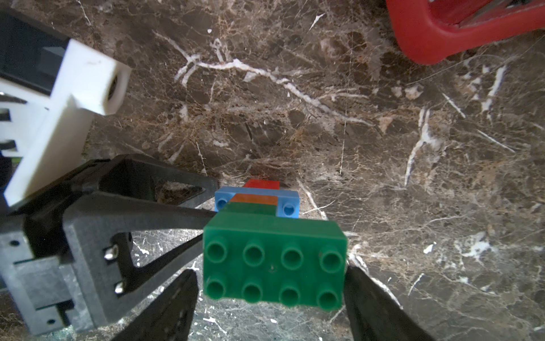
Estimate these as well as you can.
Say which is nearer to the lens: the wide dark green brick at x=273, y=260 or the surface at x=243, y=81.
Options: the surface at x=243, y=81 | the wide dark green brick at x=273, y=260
the wide dark green brick at x=273, y=260
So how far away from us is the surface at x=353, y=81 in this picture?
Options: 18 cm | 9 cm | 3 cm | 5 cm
18 cm
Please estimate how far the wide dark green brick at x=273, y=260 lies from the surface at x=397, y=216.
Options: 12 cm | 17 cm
17 cm
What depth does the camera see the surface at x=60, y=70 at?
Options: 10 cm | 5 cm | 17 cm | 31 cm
10 cm
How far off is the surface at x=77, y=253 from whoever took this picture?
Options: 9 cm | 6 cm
9 cm
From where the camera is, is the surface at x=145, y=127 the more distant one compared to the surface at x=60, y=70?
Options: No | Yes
Yes
